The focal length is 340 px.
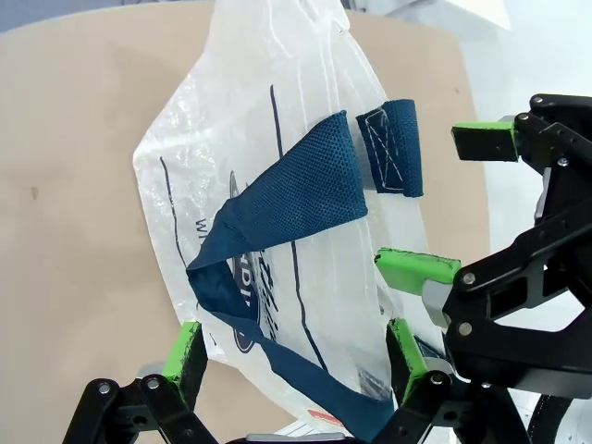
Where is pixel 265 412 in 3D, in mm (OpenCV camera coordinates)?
(-32, 253, 418)

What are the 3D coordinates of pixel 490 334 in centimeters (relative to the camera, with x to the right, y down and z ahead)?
(6.4, 3.4, 9.0)

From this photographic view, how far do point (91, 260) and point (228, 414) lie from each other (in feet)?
0.842

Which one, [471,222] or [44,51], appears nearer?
[44,51]

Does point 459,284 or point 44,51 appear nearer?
point 459,284

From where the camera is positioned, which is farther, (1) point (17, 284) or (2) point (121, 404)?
(1) point (17, 284)

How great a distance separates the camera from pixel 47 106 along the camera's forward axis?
0.850 ft

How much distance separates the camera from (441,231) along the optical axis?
63.8 centimetres

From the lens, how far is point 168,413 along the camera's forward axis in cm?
8.0

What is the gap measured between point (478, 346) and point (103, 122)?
356mm

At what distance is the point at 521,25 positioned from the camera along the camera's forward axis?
0.711 m

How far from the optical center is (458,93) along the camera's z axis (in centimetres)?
67.6

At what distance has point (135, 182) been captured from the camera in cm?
32.0

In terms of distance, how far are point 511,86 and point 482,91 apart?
0.110m

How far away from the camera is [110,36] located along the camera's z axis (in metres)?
0.289

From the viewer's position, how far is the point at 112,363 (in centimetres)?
30.2

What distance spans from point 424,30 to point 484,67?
1.480 ft
